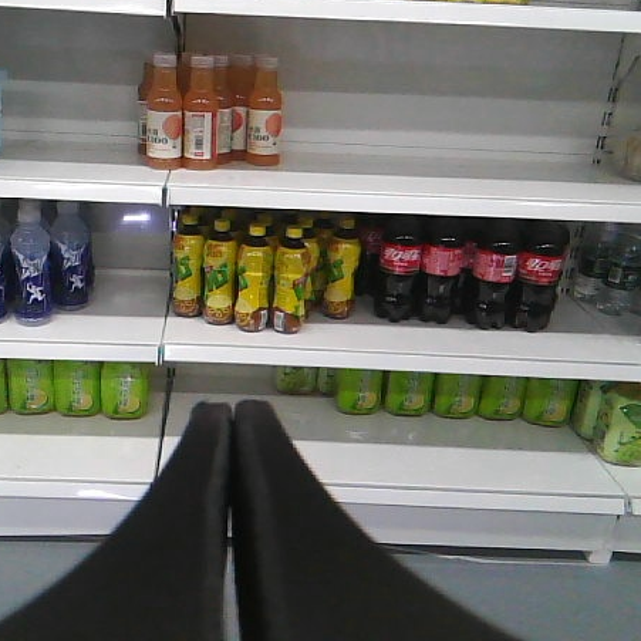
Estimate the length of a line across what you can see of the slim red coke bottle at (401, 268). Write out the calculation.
Physical size ≈ 7.9 cm
Endpoints: (378, 265), (419, 271)
Apparent size = √((419 - 378)² + (271 - 265)²) = 41 px
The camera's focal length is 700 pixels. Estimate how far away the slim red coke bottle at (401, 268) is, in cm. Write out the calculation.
Distance = focal length · physical size / apparent size = 700 · 7.9 / 41 = 134.9 cm
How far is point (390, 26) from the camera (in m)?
1.415
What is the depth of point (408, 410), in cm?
154.7
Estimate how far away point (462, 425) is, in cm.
152.7
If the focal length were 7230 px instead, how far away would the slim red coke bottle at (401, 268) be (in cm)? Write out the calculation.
Distance = focal length · physical size / apparent size = 7230 · 7.9 / 41 = 1393.1 cm
